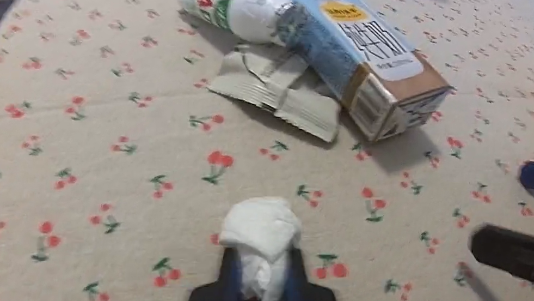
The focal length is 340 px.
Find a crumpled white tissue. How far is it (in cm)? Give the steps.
Pixel: (262, 229)
Endpoints: (219, 237), (289, 258)
Apparent span = √((289 - 219)² + (258 - 237)²) = 73 px
Actual span ≈ 2.6 cm
Distance from the camera = focal length × actual span / apparent span = 340 × 2.6 / 73 = 12.1 cm
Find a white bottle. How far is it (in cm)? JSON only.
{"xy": [238, 8], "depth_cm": 17.0}
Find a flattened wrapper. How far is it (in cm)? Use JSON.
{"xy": [281, 95], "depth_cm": 16.9}
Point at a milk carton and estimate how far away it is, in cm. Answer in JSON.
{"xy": [363, 62], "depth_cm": 15.6}
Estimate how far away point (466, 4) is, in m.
0.377
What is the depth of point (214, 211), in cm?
14.2
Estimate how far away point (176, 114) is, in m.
0.171
